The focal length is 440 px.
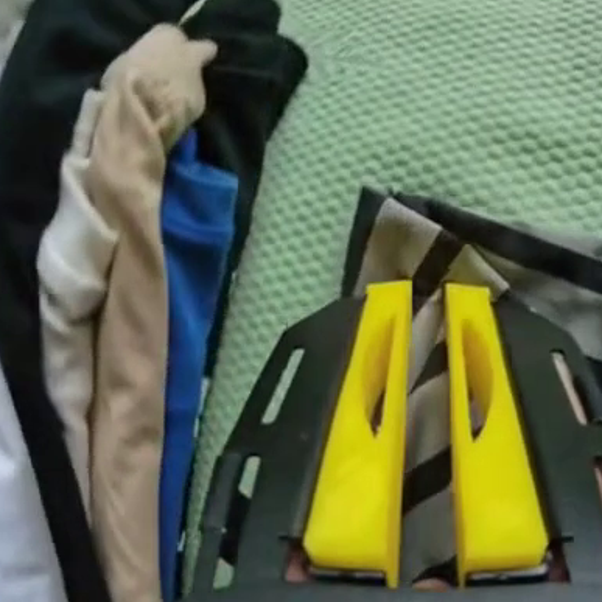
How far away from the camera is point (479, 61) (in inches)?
7.26

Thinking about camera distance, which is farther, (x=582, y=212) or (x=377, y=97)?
(x=377, y=97)

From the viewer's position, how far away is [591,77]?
15.5cm

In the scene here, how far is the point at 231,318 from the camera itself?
22.2 centimetres

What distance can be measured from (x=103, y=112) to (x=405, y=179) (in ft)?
0.429

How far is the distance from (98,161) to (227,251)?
6.5 centimetres

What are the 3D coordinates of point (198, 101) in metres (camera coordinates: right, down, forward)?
(-0.048, -0.083, 0.179)

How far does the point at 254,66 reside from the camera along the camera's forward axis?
0.207 metres

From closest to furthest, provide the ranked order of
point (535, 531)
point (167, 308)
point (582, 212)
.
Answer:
1. point (535, 531)
2. point (582, 212)
3. point (167, 308)

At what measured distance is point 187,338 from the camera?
19.3cm

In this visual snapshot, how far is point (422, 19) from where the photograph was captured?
8.18 inches

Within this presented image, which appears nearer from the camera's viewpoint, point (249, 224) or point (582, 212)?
point (582, 212)

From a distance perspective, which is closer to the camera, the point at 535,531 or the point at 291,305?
the point at 535,531

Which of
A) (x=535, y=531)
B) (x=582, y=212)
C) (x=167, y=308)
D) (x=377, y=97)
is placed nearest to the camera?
(x=535, y=531)

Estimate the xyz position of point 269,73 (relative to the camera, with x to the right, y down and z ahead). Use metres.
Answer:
(-0.022, -0.118, 0.217)

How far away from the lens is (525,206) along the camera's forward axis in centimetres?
16.0

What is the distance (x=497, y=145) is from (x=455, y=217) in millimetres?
43

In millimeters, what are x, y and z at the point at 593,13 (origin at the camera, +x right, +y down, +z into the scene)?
(137, -153, 159)

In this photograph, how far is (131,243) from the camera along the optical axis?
0.550ft

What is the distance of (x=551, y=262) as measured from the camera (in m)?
0.140

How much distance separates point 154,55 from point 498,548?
19.5cm

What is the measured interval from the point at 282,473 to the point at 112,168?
132 millimetres

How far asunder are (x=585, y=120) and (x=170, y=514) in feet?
0.868
